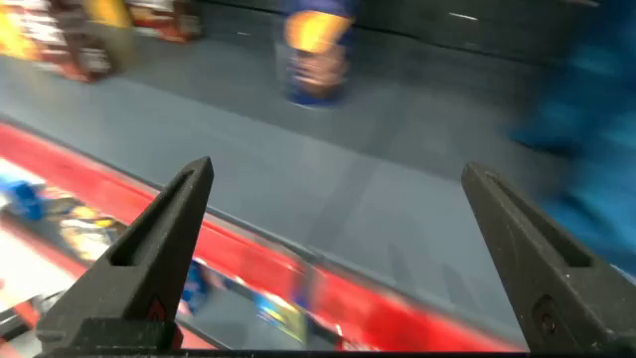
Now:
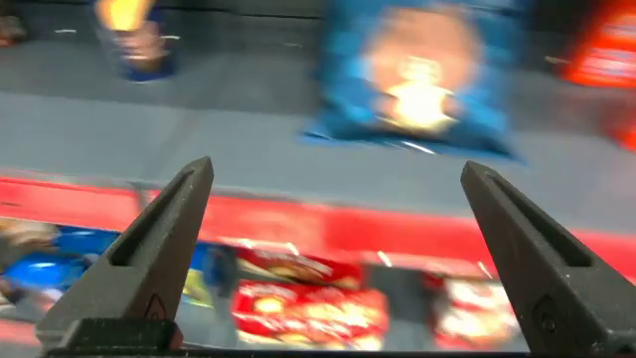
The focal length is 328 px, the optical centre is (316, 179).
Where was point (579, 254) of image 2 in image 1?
on the gripper
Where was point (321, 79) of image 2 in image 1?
[519, 141]
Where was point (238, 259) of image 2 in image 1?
hidden
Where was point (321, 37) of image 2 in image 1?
[522, 84]
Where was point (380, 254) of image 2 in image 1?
out of view
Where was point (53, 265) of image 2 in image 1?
hidden
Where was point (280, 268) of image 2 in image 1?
hidden
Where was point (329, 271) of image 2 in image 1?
hidden
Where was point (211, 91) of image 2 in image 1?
[383, 133]
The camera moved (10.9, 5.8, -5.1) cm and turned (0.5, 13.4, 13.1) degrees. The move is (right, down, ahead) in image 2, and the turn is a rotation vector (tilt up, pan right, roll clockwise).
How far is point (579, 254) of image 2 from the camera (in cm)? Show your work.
Same point in image 1: it moves with the camera, so can't triangulate
Depth ≈ 7.9 cm
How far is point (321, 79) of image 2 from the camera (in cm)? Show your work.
Same point in image 1: (519, 141)
Lens distortion: small
Corrected for the turn = (519, 141) rotated by (-0.5, -13.4, -13.1) degrees = (414, 115)
Disparity in x = 414 - 321 = 93 px
Pixels from centre = 414 - 316 = 98 px
Depth = (focal length * move right - pixels from centre * move ahead) / disparity = (328 * 10.9 - 98 * (-5.1)) / 93 = (3575.2 - (-499.8)) / 93 = 4075 / 93 = 43.8 cm
